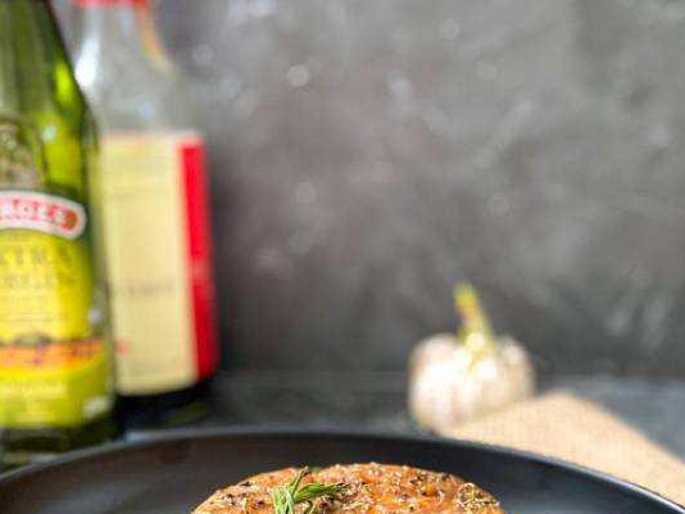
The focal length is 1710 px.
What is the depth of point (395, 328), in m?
0.78
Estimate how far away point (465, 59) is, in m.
0.73
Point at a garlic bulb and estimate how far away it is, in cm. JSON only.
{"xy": [466, 371], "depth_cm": 71.7}
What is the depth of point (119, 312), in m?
0.71
